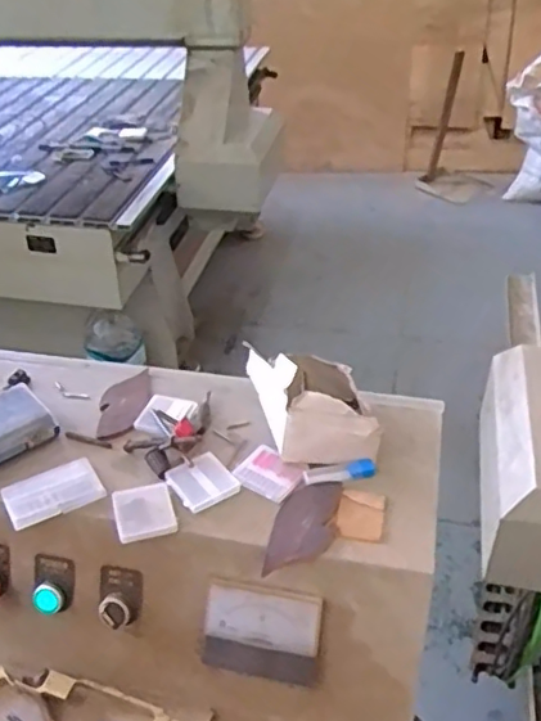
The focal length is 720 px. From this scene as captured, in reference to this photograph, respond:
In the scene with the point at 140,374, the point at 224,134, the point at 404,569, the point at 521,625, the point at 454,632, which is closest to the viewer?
the point at 404,569

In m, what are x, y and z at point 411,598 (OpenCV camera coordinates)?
(0.117, 0.198, 0.599)

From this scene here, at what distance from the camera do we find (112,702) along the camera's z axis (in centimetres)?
63.5

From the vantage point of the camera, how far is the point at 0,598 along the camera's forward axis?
0.67 meters

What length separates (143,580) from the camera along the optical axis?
639mm

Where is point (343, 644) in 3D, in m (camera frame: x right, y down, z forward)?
(0.063, 0.246, 0.615)

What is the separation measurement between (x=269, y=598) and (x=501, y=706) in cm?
123.4

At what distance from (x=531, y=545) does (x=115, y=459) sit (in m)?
0.66

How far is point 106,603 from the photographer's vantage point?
2.071ft

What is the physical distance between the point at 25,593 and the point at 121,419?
0.653ft

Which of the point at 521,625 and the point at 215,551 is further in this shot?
the point at 521,625

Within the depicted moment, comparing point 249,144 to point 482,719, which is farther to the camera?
point 249,144

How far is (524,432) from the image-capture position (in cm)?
113.0

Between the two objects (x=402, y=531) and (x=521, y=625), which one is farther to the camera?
(x=521, y=625)

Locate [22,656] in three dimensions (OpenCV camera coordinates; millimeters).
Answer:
(-247, 295, 681)

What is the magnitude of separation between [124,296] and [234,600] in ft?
5.40

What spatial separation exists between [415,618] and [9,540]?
0.38 m

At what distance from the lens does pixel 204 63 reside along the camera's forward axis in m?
2.22

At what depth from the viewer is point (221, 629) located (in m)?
0.61

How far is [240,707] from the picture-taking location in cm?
63.6

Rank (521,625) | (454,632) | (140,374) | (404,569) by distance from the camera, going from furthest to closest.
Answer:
(454,632)
(521,625)
(140,374)
(404,569)

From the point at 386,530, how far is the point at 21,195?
73.38 inches

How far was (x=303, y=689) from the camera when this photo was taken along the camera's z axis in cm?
62.4
